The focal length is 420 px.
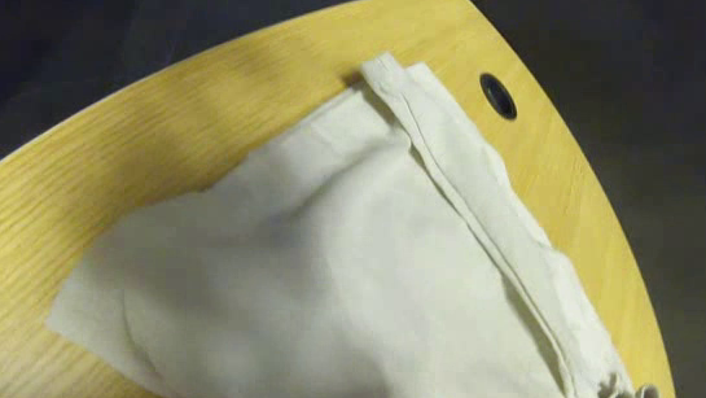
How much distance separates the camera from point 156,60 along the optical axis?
49.0 cm

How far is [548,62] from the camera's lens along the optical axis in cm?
38.8

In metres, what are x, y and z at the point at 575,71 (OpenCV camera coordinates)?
(0.234, -0.157, 0.375)

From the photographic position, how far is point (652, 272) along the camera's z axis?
45.8 cm

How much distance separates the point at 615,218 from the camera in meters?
0.460

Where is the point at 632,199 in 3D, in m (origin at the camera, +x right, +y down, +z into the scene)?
(0.342, -0.011, 0.425)

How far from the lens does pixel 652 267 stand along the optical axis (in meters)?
0.454

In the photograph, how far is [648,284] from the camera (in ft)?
1.553

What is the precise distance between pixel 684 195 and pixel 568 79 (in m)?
0.200

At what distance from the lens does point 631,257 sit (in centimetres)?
46.5

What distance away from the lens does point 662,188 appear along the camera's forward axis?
15.06 inches

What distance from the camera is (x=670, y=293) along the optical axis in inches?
17.61

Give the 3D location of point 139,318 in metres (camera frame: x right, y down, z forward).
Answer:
(-0.077, 0.047, 0.128)

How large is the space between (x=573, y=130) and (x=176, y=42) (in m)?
0.503
